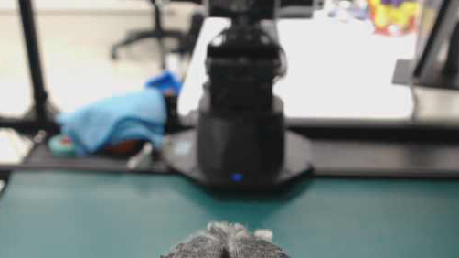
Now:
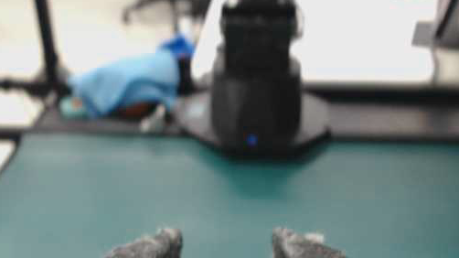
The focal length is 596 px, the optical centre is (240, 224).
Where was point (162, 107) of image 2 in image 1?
[149, 145]
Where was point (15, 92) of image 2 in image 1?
[4, 131]
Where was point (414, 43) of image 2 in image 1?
[394, 81]
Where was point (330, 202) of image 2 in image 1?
[313, 237]
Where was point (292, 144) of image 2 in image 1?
[276, 180]
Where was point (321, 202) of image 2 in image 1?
[304, 237]
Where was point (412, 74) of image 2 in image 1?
[392, 111]
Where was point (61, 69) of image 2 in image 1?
[50, 107]
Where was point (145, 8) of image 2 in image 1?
[133, 45]
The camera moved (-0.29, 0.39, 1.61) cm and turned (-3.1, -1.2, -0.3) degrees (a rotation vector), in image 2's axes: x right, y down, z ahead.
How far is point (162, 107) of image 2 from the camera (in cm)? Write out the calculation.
In image 1: (149, 145)
Lens distortion: small
Without the rotation = (149, 145) rotated by (3.1, 1.2, 0.3) degrees = (162, 112)
Parallax in y = 112 - 107 = 5 px, too small to triangulate
Depth by eye ~ 84.6 cm
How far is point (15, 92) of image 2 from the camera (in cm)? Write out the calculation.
In image 1: (4, 131)
Lens distortion: small
Without the rotation = (4, 131) rotated by (3.1, 1.2, 0.3) degrees = (17, 97)
Parallax in y = 97 - 92 = 5 px, too small to triangulate
Depth by eye ~ 94.2 cm
